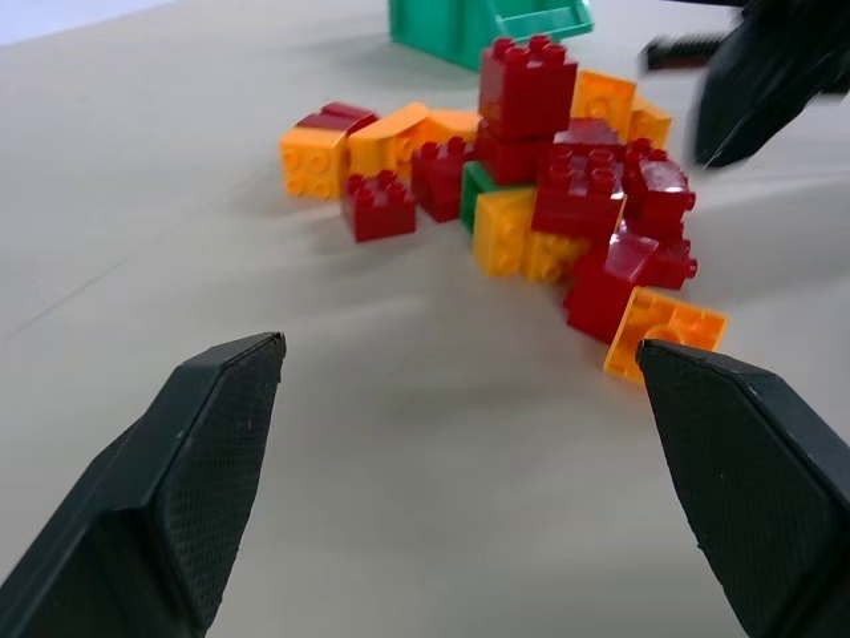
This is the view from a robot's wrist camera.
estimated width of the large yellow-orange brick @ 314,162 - 3.6 cm.
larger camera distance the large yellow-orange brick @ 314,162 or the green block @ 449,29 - The green block.
